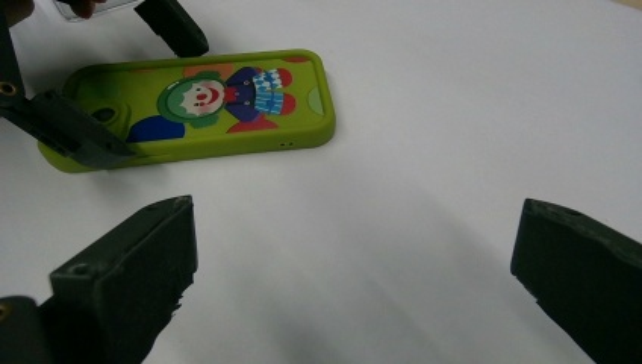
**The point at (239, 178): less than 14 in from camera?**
yes

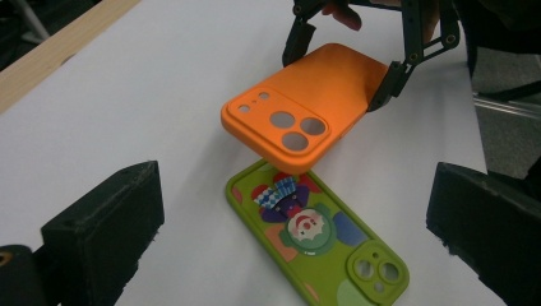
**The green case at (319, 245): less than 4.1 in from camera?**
no

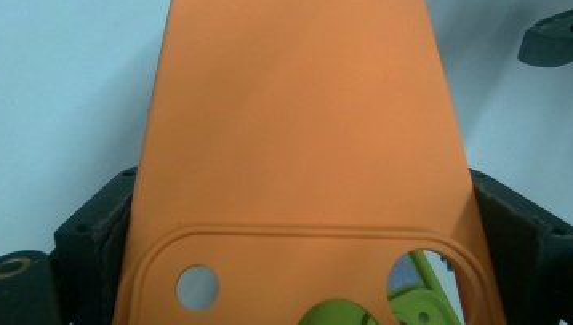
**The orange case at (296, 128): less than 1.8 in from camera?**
no

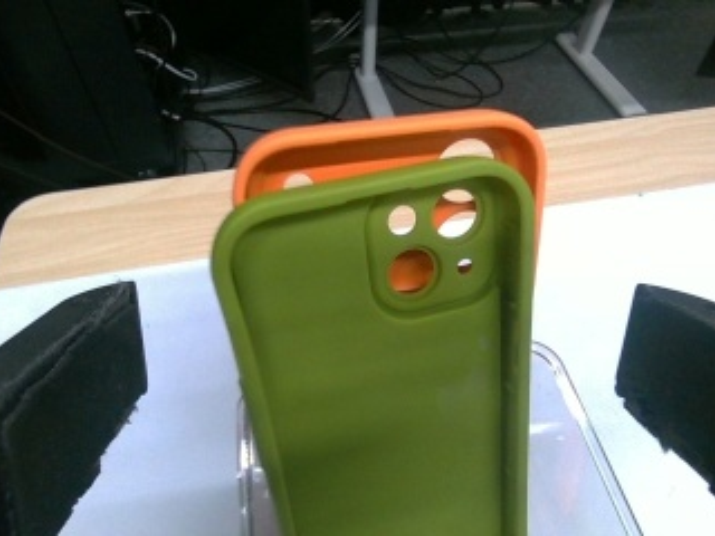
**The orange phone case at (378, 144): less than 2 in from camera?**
no

